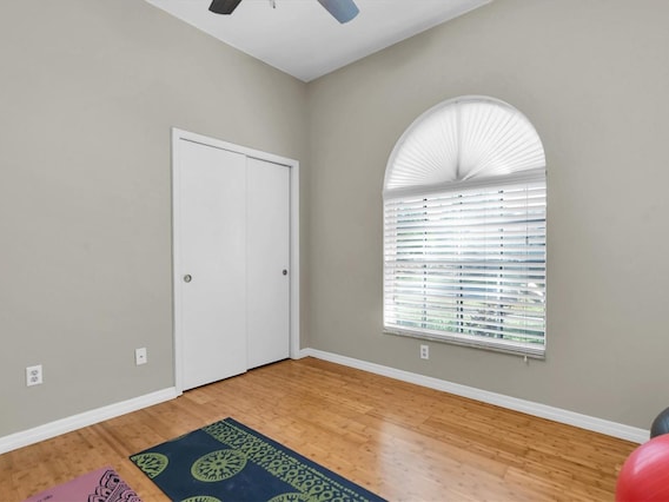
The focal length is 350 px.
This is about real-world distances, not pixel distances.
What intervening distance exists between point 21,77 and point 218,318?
224cm

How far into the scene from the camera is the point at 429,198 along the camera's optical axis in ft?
10.5

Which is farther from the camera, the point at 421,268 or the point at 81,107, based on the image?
the point at 421,268

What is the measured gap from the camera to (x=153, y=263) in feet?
9.67

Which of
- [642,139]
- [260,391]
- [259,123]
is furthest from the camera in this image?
[259,123]

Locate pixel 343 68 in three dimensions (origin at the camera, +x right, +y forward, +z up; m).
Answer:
(0.10, 3.84, 1.99)

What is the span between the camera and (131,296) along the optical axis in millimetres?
2826

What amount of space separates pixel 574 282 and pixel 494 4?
89.1 inches

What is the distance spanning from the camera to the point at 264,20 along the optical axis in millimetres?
3087

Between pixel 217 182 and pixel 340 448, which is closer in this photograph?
pixel 340 448

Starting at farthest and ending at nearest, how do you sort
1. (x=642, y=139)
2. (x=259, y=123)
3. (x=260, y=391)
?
(x=259, y=123)
(x=260, y=391)
(x=642, y=139)

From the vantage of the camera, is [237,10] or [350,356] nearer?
[237,10]

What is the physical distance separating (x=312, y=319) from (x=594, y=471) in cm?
288

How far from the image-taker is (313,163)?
417 centimetres

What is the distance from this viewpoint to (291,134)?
4048 millimetres

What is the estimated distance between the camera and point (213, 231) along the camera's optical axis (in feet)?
11.0

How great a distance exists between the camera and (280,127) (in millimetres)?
3935

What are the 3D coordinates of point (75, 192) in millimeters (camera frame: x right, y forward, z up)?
(-1822, 2559, 413)

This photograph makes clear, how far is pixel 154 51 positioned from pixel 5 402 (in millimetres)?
2727

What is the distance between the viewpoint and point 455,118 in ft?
9.99

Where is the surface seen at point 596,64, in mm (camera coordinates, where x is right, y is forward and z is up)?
(1786, 2332, 1272)

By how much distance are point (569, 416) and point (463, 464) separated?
1.03 metres

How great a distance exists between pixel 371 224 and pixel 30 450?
3.04 m
